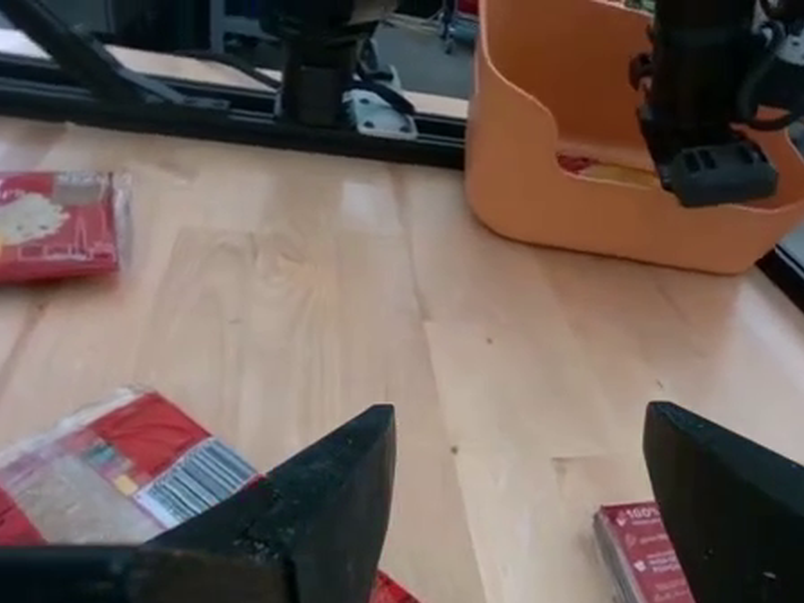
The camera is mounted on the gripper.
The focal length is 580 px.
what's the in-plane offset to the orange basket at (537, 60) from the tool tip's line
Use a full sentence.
Getting the TCP in line with the orange basket takes 4.9cm to the right and 9.2cm up.

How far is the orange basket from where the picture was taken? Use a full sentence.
The scene depth at the orange basket is 47.1cm.

